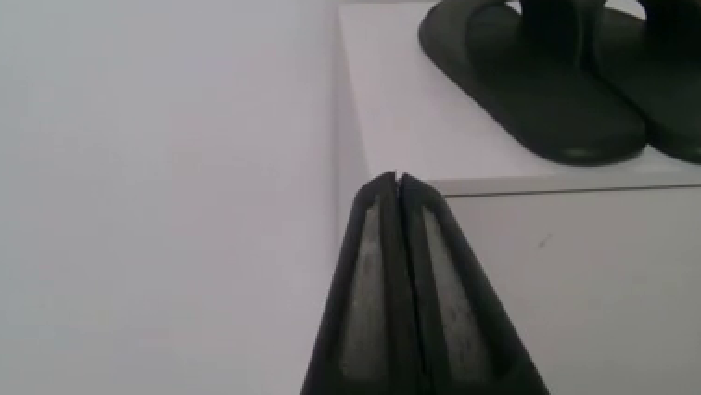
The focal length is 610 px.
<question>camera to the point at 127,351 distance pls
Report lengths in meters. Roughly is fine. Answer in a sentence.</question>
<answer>The distance from the camera to the point at 127,351 is 0.80 metres.</answer>
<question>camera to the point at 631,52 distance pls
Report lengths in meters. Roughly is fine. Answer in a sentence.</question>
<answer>The distance from the camera to the point at 631,52 is 0.43 metres.</answer>
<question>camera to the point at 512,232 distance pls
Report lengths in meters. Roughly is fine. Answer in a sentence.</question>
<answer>The distance from the camera to the point at 512,232 is 0.35 metres.</answer>
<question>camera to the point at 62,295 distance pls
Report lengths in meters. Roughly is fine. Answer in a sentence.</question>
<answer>The distance from the camera to the point at 62,295 is 0.74 metres.</answer>
